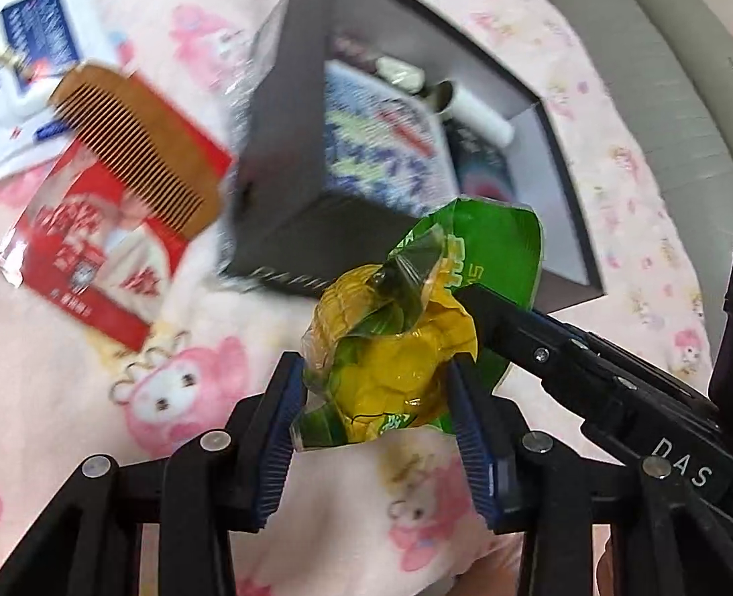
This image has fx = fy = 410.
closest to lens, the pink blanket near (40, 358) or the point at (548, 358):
The point at (548, 358).
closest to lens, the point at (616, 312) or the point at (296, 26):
The point at (296, 26).
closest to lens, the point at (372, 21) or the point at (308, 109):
The point at (308, 109).
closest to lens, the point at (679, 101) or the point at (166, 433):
The point at (166, 433).
